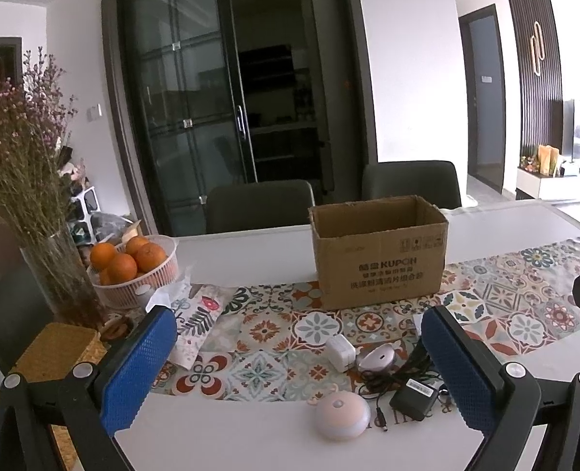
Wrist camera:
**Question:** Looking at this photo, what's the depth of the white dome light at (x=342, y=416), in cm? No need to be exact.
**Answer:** That's 31 centimetres.

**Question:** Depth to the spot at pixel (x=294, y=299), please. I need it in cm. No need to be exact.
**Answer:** It's roughly 59 centimetres from the lens.

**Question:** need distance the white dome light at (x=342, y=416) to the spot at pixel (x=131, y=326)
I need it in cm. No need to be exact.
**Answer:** roughly 43 centimetres

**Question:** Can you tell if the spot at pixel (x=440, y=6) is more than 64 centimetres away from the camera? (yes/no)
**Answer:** Yes

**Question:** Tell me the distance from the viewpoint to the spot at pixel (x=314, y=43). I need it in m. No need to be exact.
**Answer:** It's 1.55 metres away.

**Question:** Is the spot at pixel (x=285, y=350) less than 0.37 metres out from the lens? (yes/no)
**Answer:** No

